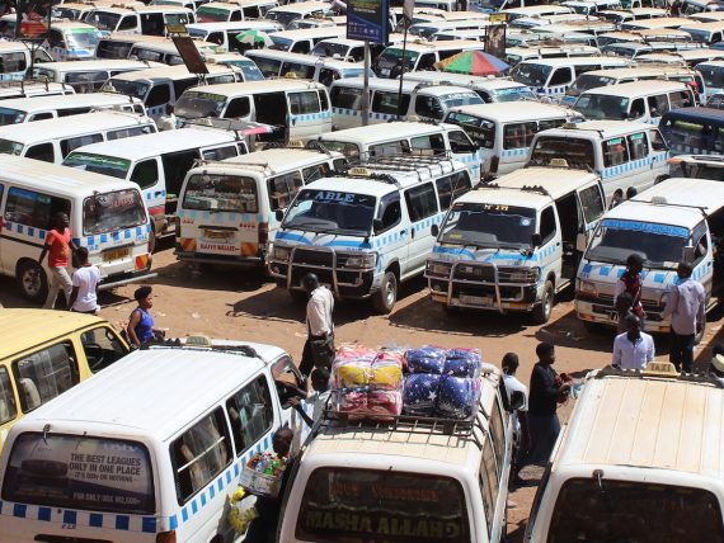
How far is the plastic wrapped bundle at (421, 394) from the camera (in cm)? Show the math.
Opposite edges: (420, 372), (420, 416)
Real size ≈ 27.4 cm
Size in the image = 416 - 372 = 44 px
Focal length ≈ 1440 px
Distance from the camera = focal length · real size / size in the image = 1440 · 27.4 / 44 = 896.7 cm
